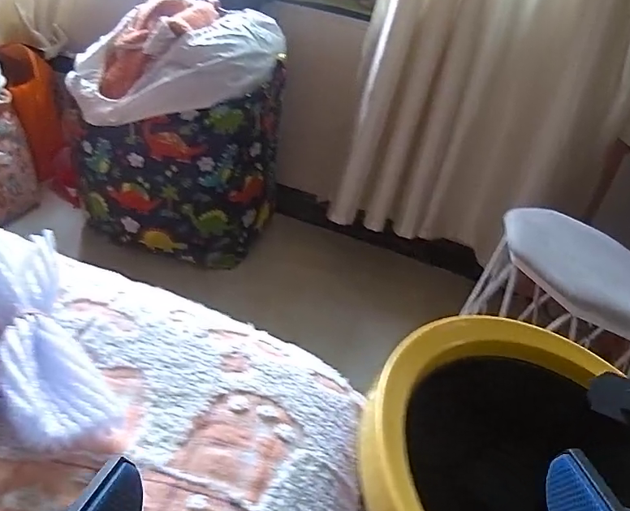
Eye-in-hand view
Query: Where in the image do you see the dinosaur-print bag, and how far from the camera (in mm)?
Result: (x=185, y=169), 1073 mm
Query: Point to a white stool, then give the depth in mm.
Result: (x=591, y=274), 703 mm
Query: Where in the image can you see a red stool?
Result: I'd need a view that shows the red stool, and this one doesn't.
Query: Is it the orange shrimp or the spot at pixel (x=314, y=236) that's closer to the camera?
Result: I can't spot any orange shrimp.
